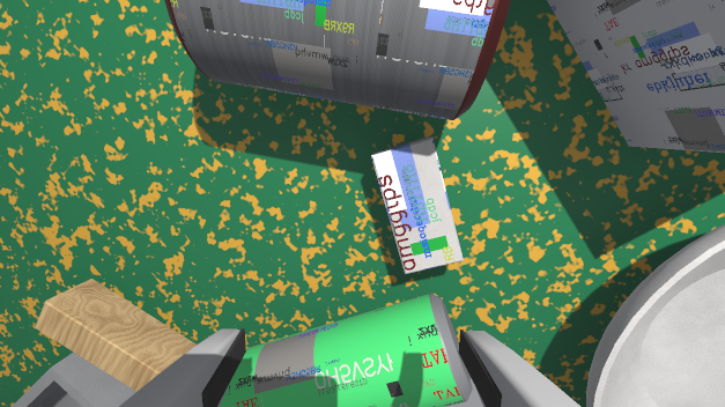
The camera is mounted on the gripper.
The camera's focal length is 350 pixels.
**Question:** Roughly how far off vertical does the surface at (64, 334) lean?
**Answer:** 90°

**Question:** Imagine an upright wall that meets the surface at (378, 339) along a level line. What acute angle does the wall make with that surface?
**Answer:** 34°

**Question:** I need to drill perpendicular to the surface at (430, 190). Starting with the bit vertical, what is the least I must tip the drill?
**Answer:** 0°

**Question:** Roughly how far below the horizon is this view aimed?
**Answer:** 77°

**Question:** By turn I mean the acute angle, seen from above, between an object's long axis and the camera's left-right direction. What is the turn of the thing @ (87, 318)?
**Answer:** 33°

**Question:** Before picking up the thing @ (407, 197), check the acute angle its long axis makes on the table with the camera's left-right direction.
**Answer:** 73°

